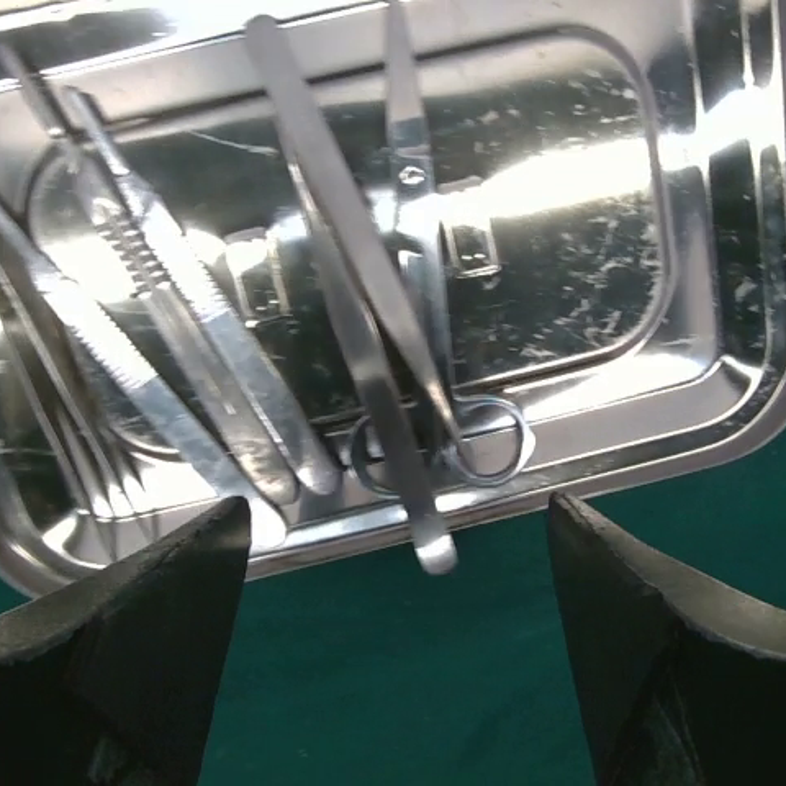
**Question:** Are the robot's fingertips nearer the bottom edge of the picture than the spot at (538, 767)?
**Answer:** no

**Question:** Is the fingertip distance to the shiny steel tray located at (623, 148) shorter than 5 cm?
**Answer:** no

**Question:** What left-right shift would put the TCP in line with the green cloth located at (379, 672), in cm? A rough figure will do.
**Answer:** left by 1 cm

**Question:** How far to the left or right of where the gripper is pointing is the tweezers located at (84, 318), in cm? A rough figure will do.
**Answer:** left by 9 cm

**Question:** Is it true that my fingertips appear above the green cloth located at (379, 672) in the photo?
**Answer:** yes

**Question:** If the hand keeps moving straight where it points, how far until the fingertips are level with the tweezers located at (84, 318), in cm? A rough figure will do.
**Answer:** 5 cm

